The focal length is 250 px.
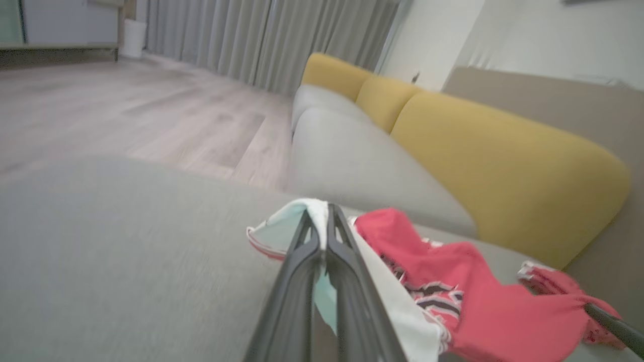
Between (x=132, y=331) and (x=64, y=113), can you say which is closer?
(x=132, y=331)

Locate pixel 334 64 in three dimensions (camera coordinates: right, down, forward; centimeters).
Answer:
(13.4, -133.8, 257.5)

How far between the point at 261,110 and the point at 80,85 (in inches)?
51.39

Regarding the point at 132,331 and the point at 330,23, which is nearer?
the point at 132,331

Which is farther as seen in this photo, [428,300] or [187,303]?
[428,300]

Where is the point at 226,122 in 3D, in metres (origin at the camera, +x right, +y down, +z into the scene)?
(-0.689, -0.501, 1.772)

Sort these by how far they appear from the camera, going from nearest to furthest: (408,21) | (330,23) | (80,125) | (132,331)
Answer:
(132,331) → (80,125) → (408,21) → (330,23)

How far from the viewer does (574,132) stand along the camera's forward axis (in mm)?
865

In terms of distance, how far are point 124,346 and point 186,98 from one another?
7.180ft

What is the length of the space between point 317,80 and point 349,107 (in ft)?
3.03

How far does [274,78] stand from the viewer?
3.38 meters

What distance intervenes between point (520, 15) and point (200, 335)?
2.28 meters

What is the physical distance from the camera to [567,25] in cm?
119.4

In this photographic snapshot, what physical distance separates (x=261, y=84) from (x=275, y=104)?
2.804 feet

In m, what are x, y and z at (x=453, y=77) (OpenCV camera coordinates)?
(0.904, -0.782, 1.661)

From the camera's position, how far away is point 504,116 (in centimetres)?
89.3

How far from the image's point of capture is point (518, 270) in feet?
1.60

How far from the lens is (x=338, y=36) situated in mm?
3193

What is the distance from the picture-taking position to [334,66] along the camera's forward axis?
257.0 cm

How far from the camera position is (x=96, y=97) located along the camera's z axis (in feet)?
4.65

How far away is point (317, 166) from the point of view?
0.73m

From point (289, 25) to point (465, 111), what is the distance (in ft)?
9.50

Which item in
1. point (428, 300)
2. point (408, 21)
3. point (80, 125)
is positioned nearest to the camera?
point (428, 300)
